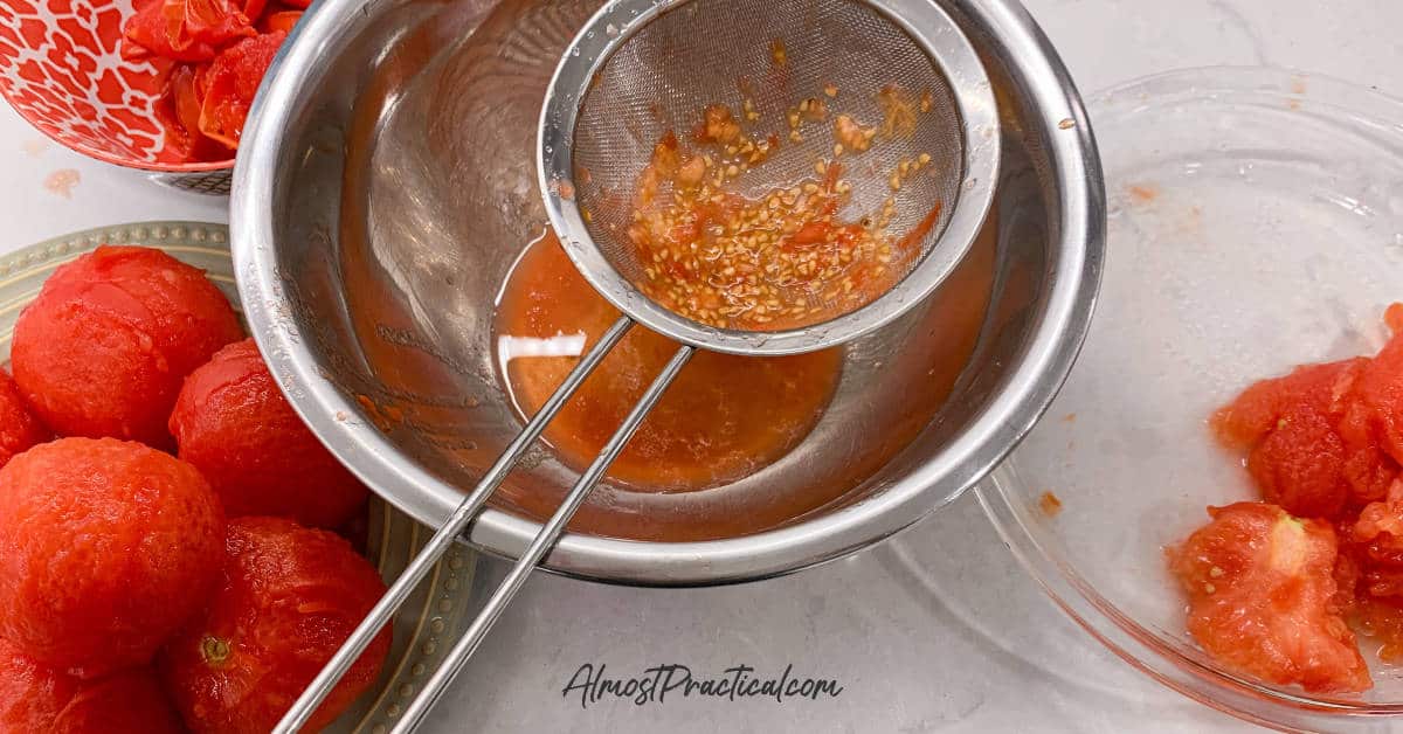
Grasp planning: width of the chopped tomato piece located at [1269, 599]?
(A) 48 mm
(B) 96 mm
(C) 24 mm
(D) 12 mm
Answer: (A)
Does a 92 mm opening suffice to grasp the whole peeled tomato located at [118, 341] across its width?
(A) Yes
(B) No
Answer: (A)
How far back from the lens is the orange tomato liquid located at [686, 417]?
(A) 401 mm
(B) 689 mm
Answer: (A)
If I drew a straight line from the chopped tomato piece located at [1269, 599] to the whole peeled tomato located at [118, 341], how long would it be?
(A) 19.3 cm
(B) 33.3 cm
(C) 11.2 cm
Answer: (B)
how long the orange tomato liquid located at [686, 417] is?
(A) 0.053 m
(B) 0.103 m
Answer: (B)
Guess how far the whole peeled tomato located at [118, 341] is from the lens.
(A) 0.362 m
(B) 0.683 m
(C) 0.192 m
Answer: (A)
